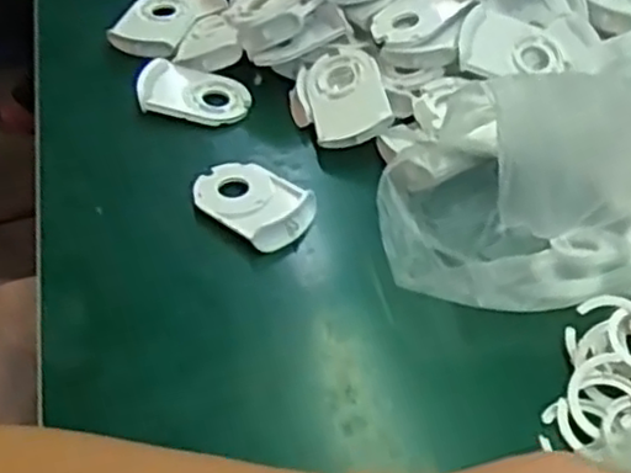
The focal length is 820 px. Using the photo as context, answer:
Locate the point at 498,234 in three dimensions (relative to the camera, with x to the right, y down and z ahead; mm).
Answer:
(124, -1, 551)

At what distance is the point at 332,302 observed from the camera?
1.665ft

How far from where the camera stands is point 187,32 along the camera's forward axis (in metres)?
0.70

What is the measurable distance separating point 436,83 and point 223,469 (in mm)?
370

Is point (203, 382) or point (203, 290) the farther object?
point (203, 290)

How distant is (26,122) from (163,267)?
1.22 metres

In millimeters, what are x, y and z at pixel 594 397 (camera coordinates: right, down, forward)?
(158, 91, 459)

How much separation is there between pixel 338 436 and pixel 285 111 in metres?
0.29

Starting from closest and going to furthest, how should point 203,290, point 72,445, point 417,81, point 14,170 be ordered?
point 72,445
point 203,290
point 417,81
point 14,170

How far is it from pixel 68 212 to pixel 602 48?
0.41 meters

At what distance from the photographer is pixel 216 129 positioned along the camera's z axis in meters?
0.63

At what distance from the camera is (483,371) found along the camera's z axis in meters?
0.50

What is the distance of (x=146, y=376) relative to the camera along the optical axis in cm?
46.8

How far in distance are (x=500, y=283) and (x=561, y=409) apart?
0.273ft

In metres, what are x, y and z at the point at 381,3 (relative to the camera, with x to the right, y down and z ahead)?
(0.054, -0.190, 0.667)

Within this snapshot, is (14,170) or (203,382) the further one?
(14,170)

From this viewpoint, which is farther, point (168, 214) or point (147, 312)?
point (168, 214)

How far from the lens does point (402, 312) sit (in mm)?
498

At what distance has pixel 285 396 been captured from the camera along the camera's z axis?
460 millimetres

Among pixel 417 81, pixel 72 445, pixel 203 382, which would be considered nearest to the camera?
pixel 72 445

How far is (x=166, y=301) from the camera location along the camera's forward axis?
0.51 meters

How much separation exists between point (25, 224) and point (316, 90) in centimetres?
117.1

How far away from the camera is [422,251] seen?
1.718ft
